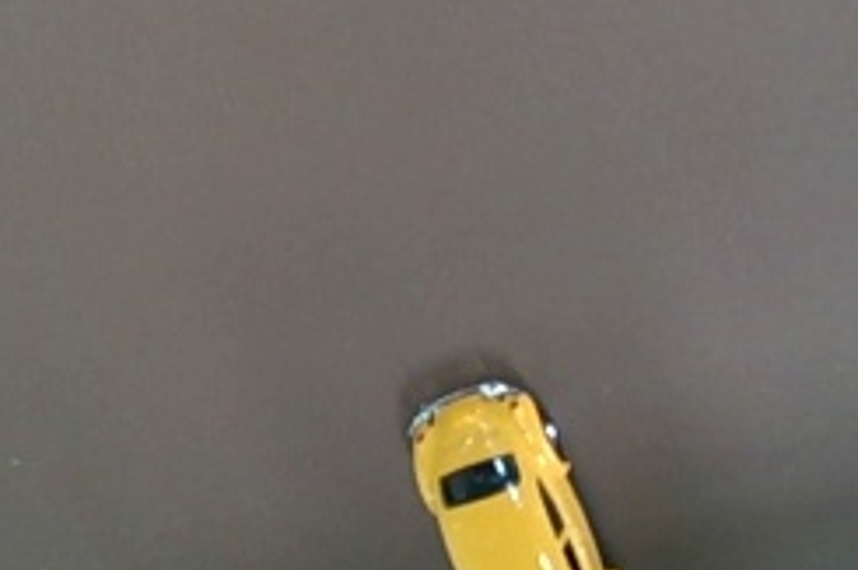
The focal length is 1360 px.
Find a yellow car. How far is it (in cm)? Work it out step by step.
Pixel: (499, 491)
Edges: (457, 567), (582, 511)
Size in the image = √((582 - 457)² + (567 - 511)²) = 137 px
Physical size ≈ 4.4 cm
Depth = focal length × physical size / size in the image = 1360 × 4.4 / 137 = 43.7 cm
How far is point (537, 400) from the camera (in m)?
0.443
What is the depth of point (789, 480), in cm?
43.9
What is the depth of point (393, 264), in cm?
43.7
